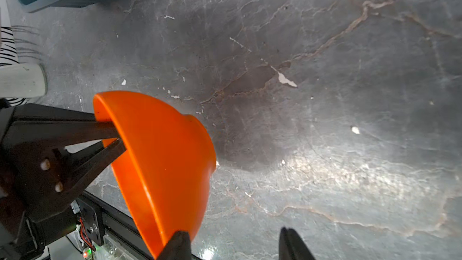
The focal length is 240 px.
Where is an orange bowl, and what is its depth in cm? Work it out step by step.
Location: (164, 168)
Edge pixels: (138, 93), (193, 238)
Apparent size = √((193 - 138)² + (238 - 93)²) = 155 px
Actual size ≈ 8.9 cm
Distance from the camera = focal length · actual size / apparent size = 240 · 8.9 / 155 = 13.8 cm
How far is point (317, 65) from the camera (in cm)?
15.7
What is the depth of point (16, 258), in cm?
14.8
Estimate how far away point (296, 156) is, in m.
0.177
